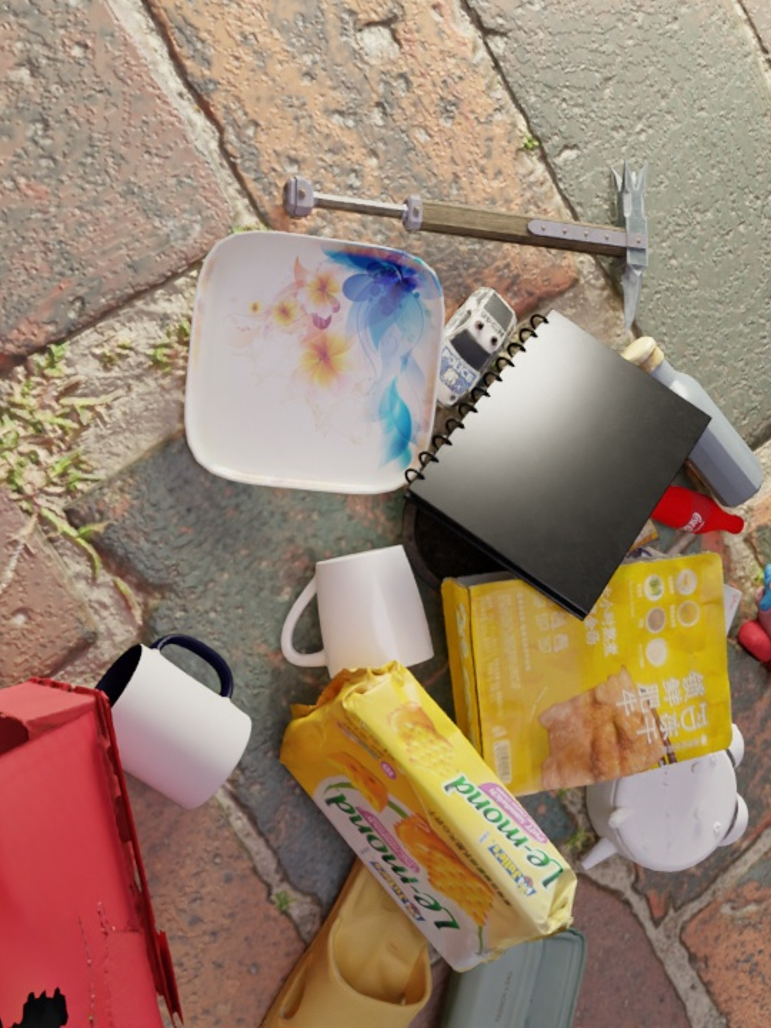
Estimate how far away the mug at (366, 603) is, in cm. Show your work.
Edge pixels: (280, 634), (430, 634)
Real size ≈ 11.4 cm
Size in pixels = 430 - 280 = 150 px
Focal length ≈ 1310 px
Depth = focal length · real size / size in pixels = 1310 · 11.4 / 150 = 99.6 cm
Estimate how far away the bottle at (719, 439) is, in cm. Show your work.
Edge pixels: (631, 342), (752, 498)
Real size ≈ 16.9 cm
Size in pixels = √((752 - 631)² + (498 - 342)²) = 197 px
Depth = focal length · real size / size in pixels = 1310 · 16.9 / 197 = 112.4 cm
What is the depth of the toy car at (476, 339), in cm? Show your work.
Edge pixels: (508, 304), (437, 402)
Real size ≈ 9.6 cm
Size in pixels = √((508 - 437)² + (402 - 304)²) = 121 px
Depth = focal length · real size / size in pixels = 1310 · 9.6 / 121 = 103.9 cm
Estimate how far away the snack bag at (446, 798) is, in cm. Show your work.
Edge pixels: (334, 676), (546, 937)
Real size ≈ 24.2 cm
Size in pixels = √((546 - 334)² + (937 - 676)²) = 336 px
Depth = focal length · real size / size in pixels = 1310 · 24.2 / 336 = 94.4 cm
